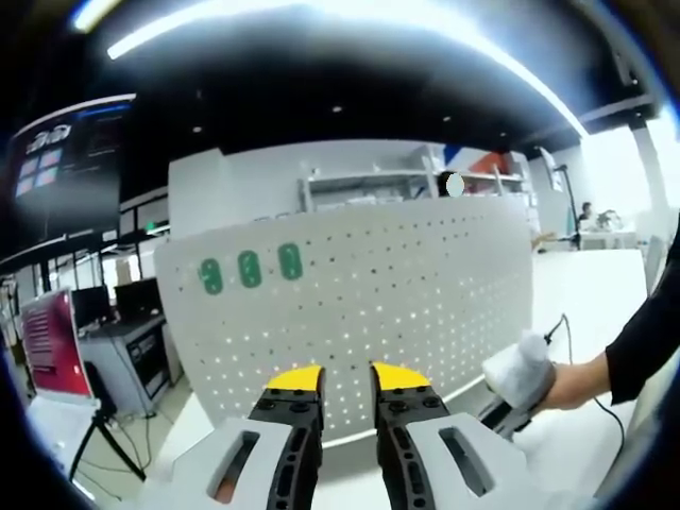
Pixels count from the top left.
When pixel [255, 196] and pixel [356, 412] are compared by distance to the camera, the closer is pixel [356, 412].
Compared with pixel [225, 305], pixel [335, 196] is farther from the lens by 243.7 cm.
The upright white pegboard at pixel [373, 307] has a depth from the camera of 29.8 cm.
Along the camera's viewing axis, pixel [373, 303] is 29.8 cm out.
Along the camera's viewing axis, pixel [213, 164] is 227.9 cm out.
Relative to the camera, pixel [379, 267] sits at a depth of 29.9 cm.
